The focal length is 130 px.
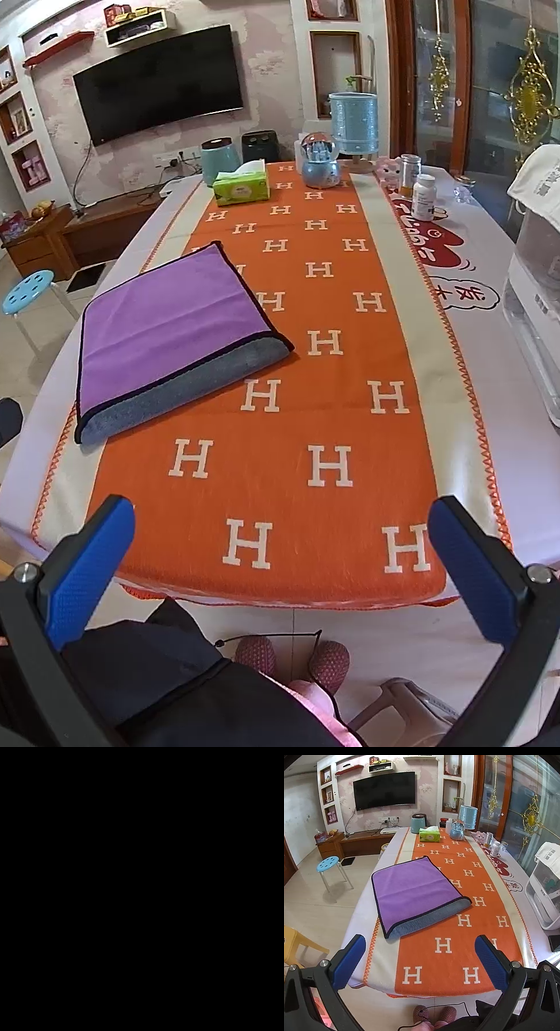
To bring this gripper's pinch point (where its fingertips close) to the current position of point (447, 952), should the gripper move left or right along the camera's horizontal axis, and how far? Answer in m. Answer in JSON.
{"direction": "right", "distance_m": 0.072}

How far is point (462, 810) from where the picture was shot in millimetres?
833

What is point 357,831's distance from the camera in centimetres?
222.2

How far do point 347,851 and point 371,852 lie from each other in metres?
0.52

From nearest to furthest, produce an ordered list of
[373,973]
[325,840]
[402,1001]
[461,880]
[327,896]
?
[373,973]
[461,880]
[402,1001]
[327,896]
[325,840]

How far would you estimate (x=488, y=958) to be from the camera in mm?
80

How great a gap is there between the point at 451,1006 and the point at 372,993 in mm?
618

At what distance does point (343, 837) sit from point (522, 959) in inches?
113.63

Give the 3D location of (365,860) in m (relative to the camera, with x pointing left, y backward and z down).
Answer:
(0.995, -2.096, -0.581)

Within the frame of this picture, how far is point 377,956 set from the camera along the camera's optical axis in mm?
301

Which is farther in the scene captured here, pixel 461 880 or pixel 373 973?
pixel 461 880

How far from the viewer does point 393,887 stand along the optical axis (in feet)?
1.58

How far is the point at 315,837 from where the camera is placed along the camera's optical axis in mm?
1660

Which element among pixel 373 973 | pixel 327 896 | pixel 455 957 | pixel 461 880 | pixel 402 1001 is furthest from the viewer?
pixel 327 896

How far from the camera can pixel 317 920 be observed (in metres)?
1.19

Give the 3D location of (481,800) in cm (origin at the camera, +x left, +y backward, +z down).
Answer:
(-78.0, -125.1, -120.4)

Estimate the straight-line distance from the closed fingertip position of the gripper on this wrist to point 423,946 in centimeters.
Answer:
22.5

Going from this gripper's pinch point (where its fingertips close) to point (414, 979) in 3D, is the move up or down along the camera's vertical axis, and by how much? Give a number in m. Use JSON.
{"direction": "down", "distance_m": 0.166}

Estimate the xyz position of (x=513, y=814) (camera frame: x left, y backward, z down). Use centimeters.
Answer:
(-71.9, -69.1, -62.7)

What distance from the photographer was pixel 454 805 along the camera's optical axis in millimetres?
1869

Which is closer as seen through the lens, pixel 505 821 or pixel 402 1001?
pixel 402 1001

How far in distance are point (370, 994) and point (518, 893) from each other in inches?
47.29

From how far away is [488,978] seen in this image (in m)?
0.25

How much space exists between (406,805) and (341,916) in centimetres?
204.2

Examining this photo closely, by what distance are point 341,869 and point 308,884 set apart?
95.1 centimetres

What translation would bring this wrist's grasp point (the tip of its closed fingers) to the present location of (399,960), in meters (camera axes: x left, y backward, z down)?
(0.053, -0.168, 0.131)

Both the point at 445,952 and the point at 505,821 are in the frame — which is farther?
the point at 505,821
